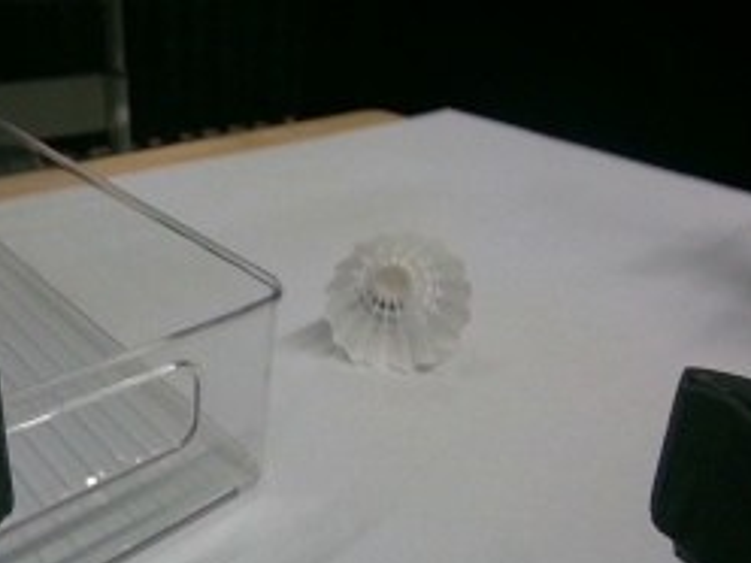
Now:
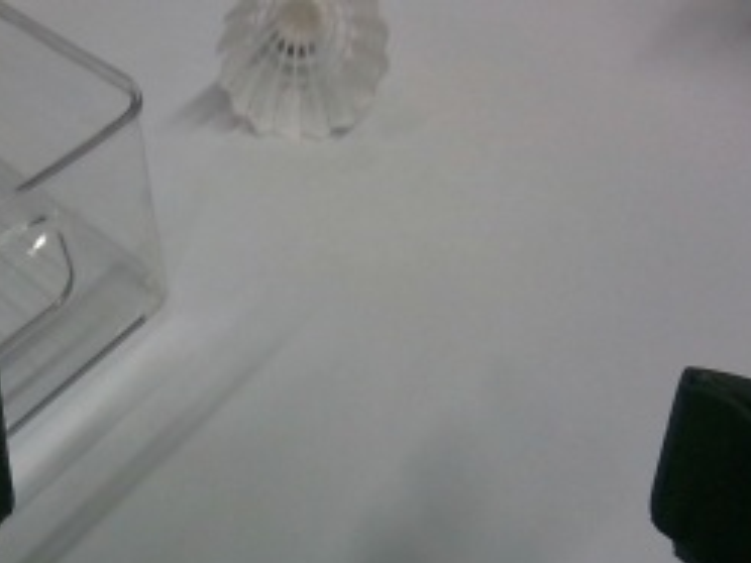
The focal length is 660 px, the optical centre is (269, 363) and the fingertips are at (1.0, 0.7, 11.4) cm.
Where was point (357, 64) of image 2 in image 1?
[441, 316]
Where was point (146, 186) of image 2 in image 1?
[268, 365]
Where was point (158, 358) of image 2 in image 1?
[245, 530]
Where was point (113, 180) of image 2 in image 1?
[243, 352]
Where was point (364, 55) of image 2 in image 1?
[448, 309]
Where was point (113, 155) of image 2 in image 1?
[248, 330]
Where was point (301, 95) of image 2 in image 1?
[389, 338]
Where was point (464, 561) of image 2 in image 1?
out of view
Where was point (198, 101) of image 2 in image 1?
[303, 330]
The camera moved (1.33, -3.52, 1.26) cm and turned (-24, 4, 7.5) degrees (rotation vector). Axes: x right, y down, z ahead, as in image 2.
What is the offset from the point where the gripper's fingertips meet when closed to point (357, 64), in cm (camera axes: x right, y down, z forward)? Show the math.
In image 1: (441, 316)
Lens distortion: small
Corrected for the turn = (441, 316) rotated by (24, -4, -7.5) degrees = (384, -8)
Shift in y = -8 − 64 = -72 px
Pixels from centre = -8 − 363 = -371 px
Depth = (focal length × move down − pixels from centre × move ahead) / shift = (660 × (-3.52) − (-371) × 1.26) / (-72) = (-2323.2 − (-467.46)) / (-72) = -1855.74 / (-72) = 25.8 cm
Right of the camera = (x − centre x) × depth / focal length = (357 − 269) × 25.8 / 660 = 3.4 cm
Down from the camera = (y − centre y) × depth / focal length = (64 − 363) × 25.8 / 660 = -11.7 cm
Offset = (right, down, depth) − fingertips = (3.4, -11.7, 25.8) − (1.0, 0.7, 11.4) = (2.4, -12.4, 14.4) cm
Would closing now pinch that exact spot? no
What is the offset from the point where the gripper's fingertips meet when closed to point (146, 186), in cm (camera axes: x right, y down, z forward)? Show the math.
In image 1: (268, 365)
Lens distortion: small
Corrected for the turn = (268, 365) rotated by (24, -4, -7.5) degrees = (200, 75)
Shift in y = 75 − 186 = -111 px
Pixels from centre = 75 − 363 = -288 px
Depth = (focal length × move down − pixels from centre × move ahead) / shift = (660 × (-3.52) − (-288) × 1.26) / (-111) = (-2323.2 − (-362.88)) / (-111) = -1960.32 / (-111) = 17.7 cm
Right of the camera = (x − centre x) × depth / focal length = (146 − 269) × 17.7 / 660 = -3.3 cm
Down from the camera = (y − centre y) × depth / focal length = (186 − 363) × 17.7 / 660 = -4.7 cm
Offset = (right, down, depth) − fingertips = (-3.3, -4.7, 17.7) − (1.0, 0.7, 11.4) = (-4.3, -5.4, 6.3) cm
Would closing now pinch that exact spot? no
